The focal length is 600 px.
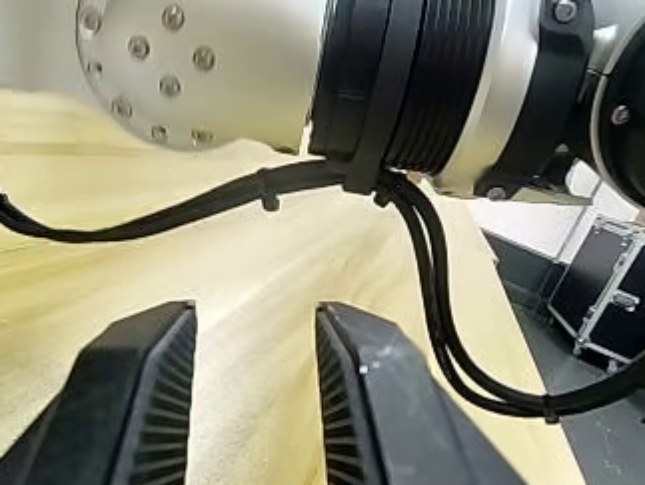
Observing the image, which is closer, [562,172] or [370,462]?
[370,462]

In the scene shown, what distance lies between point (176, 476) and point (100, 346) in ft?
0.063

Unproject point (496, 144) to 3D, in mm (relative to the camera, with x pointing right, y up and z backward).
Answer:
(52, 29, -190)

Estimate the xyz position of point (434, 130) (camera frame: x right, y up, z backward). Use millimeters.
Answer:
(33, 33, -189)

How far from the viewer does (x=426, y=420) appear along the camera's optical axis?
66 mm

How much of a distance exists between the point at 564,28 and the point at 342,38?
2.49 inches

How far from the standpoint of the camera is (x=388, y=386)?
0.227 ft

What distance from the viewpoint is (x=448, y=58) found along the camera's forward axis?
18.2 centimetres

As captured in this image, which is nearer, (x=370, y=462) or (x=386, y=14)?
(x=370, y=462)

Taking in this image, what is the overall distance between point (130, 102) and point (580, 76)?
0.133 metres

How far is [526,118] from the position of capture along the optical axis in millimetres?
187

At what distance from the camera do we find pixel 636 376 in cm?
21.8

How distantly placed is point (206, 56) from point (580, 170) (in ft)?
0.392

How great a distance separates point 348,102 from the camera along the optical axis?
0.609ft

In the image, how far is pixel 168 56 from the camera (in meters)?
0.178

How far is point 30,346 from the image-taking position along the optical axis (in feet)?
0.855

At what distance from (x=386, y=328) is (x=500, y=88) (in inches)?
4.87

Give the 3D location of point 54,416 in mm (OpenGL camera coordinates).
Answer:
(-29, -19, -63)

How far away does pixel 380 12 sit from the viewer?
18.0cm

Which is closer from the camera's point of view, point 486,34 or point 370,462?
point 370,462

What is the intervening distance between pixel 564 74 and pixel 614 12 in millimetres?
22
